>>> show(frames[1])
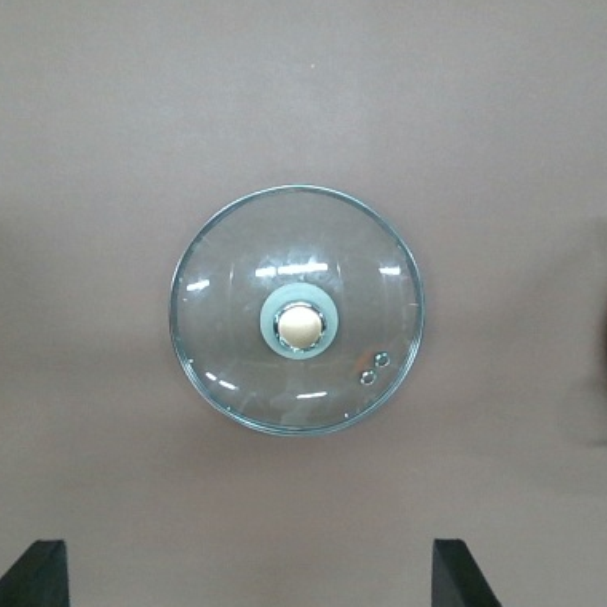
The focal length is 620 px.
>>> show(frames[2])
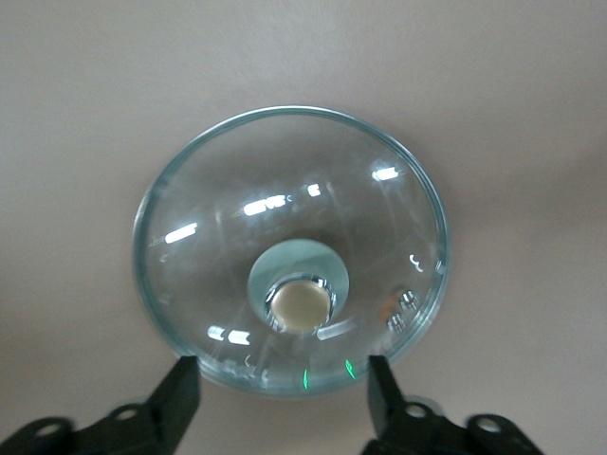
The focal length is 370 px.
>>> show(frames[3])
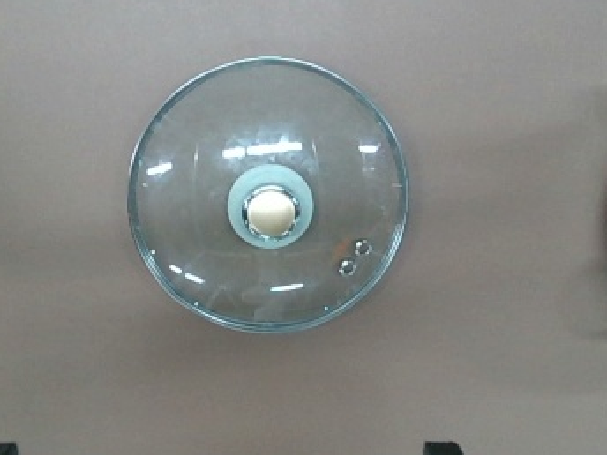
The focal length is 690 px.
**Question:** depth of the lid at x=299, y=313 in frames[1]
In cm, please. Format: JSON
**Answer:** {"value_cm": 53}

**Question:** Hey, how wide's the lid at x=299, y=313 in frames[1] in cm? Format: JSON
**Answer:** {"value_cm": 24}

